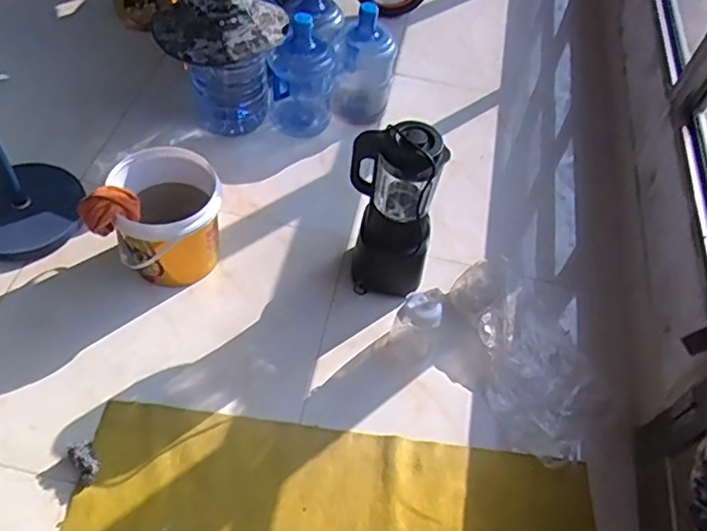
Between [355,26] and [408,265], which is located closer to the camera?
[408,265]

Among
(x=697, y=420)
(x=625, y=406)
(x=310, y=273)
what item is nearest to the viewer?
(x=697, y=420)

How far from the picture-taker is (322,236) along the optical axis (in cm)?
161.3

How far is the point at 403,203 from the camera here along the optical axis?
1460mm

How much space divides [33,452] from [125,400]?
0.196 metres

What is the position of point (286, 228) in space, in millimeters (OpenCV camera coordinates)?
(-181, -100, 1627)

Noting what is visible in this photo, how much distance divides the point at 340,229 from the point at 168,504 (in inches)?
30.68

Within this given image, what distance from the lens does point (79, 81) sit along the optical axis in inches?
76.32

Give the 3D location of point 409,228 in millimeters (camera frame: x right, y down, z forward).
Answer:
(126, -85, 1384)

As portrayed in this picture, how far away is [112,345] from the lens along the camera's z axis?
1333 millimetres

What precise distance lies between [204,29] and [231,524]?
123.5 cm

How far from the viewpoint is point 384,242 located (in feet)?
4.738

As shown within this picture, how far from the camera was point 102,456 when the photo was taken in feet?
4.012

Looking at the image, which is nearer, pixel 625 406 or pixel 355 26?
pixel 625 406

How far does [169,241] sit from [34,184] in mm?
564

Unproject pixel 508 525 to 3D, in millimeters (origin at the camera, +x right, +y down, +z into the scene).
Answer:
(304, 510, 1202)

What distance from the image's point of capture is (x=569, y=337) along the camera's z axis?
56.70 inches

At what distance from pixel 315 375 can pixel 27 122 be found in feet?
3.896

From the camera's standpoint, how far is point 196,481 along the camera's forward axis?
1218mm

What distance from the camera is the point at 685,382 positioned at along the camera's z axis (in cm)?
126.9

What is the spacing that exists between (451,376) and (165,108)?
120.1 cm

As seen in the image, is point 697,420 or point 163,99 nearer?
point 697,420

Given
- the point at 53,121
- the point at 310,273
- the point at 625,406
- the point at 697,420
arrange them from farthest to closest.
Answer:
the point at 53,121, the point at 310,273, the point at 625,406, the point at 697,420
